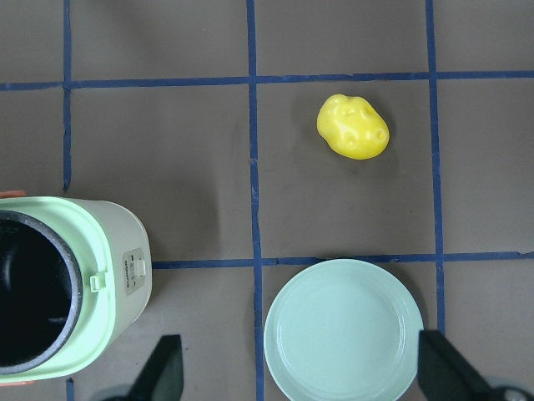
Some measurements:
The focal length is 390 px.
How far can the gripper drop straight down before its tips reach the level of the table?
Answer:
About 34.1 centimeters
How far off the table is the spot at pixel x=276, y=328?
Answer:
About 1.6 centimeters
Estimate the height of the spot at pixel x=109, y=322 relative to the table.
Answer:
About 15.9 centimeters
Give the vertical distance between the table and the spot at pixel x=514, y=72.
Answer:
About 0.0 centimeters
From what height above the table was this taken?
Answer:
About 50.1 centimeters
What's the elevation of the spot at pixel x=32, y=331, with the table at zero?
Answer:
About 10.6 centimeters
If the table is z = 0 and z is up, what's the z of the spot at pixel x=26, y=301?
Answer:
About 8.5 centimeters
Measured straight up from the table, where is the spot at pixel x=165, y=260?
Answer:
About 0.0 centimeters
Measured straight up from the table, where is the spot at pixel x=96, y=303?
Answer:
About 15.9 centimeters
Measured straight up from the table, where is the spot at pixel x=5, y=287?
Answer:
About 9.2 centimeters
